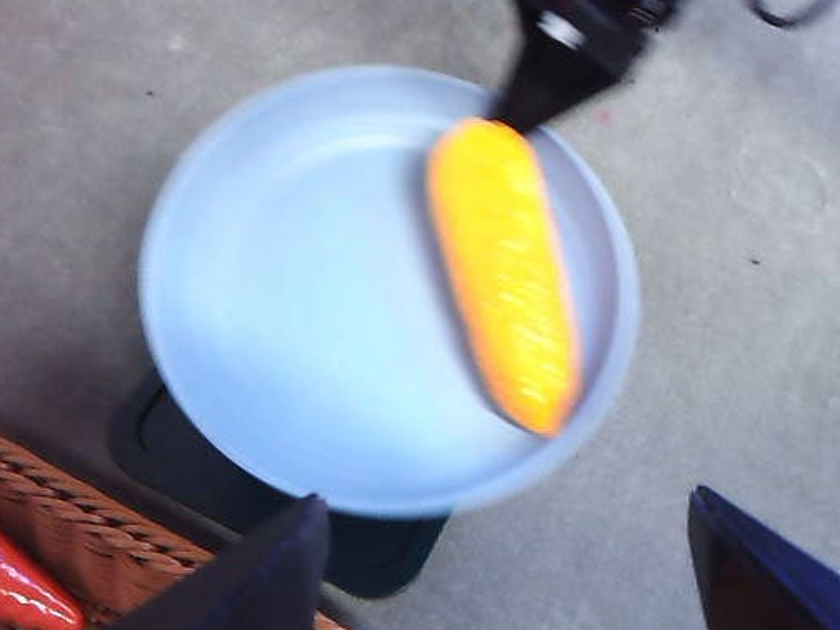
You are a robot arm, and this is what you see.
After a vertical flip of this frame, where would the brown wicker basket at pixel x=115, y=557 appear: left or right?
left
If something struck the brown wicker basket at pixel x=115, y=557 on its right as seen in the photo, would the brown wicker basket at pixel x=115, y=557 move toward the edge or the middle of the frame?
the edge
